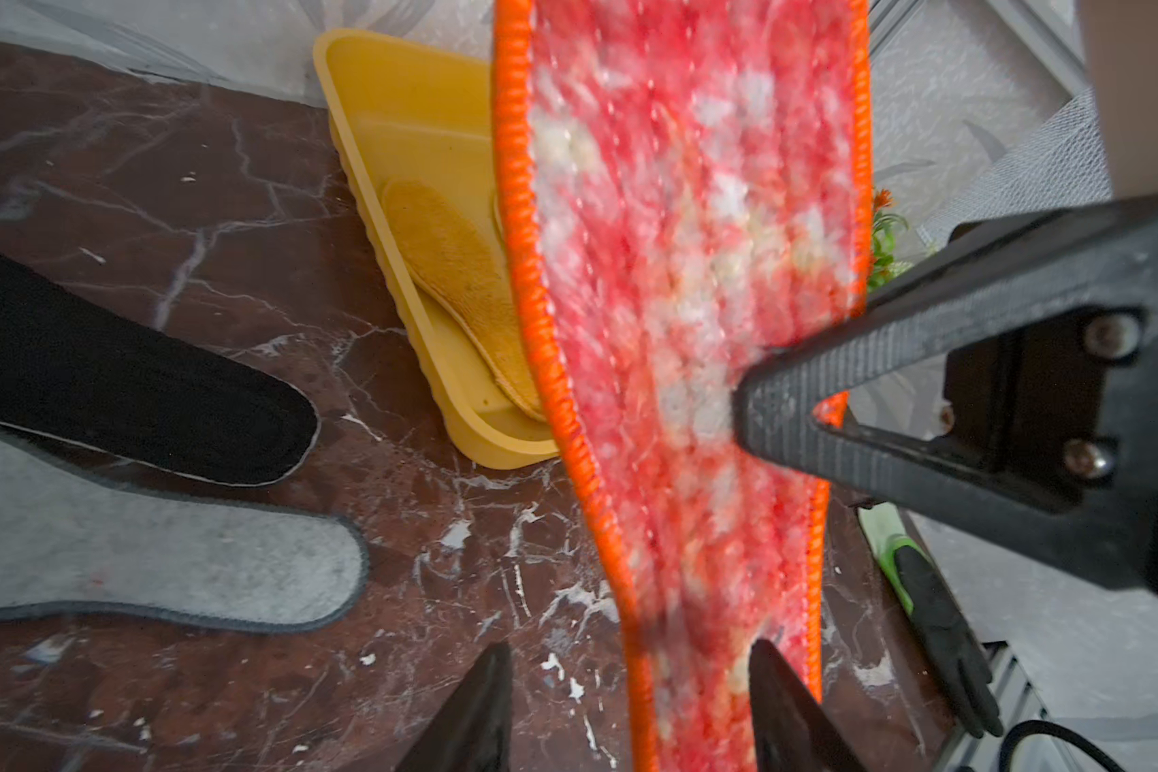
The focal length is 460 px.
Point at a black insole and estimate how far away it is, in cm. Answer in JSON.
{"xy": [90, 381], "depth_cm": 23.5}
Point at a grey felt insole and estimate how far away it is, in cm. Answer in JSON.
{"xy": [90, 546], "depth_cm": 21.2}
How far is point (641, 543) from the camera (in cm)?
9.2
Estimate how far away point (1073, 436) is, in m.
0.087
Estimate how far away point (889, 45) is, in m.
0.609
